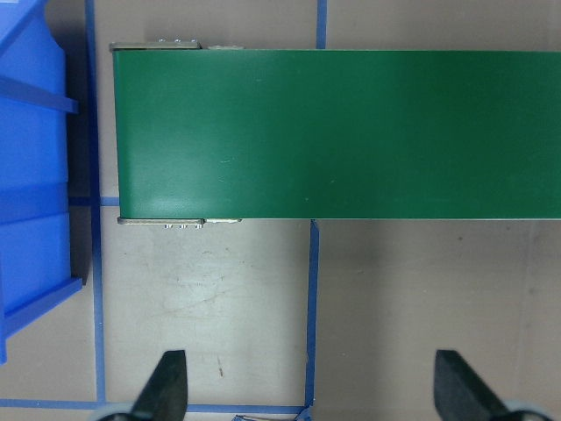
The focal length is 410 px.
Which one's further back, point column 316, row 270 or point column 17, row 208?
Point column 316, row 270 is deeper.
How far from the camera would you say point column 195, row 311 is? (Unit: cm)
About 45.8 centimeters from the camera.
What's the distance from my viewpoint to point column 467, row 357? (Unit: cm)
Maybe 46.6 centimeters.
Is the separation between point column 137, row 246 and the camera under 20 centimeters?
no
